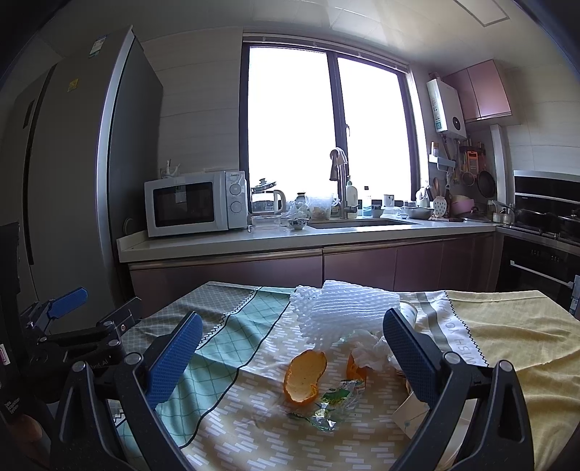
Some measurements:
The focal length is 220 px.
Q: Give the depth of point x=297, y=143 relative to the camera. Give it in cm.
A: Estimated at 135.0 centimetres.
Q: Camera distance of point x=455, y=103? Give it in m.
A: It's roughly 1.252 metres from the lens.
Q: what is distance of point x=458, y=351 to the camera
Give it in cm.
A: Its depth is about 23.4 centimetres.
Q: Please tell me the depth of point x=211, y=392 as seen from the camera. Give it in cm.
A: Maybe 21.1 centimetres.
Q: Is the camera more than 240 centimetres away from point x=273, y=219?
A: No.
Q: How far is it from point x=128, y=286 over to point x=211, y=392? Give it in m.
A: I'd say 0.691 metres.
